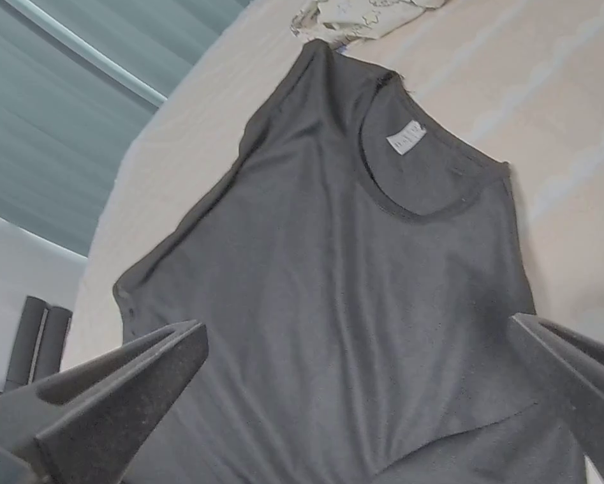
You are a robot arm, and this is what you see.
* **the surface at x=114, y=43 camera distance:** 1.338m
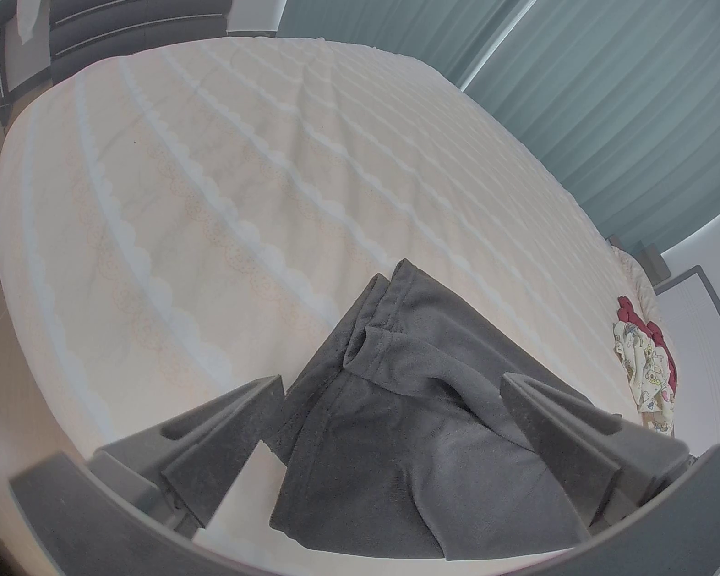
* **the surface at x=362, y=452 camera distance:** 0.135m
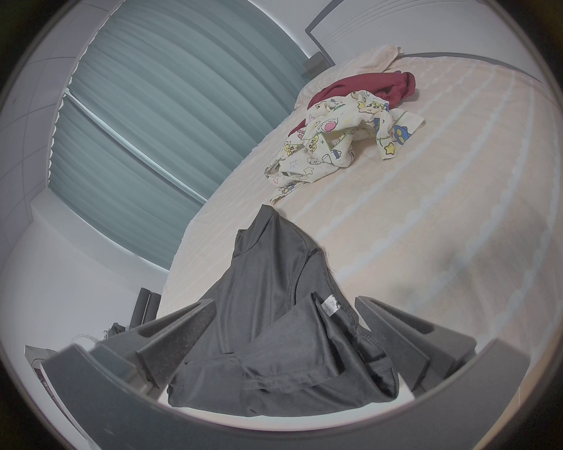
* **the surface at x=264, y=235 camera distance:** 0.322m
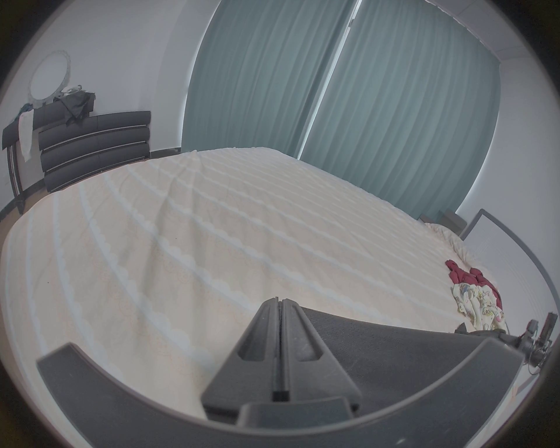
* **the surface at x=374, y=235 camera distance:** 0.433m
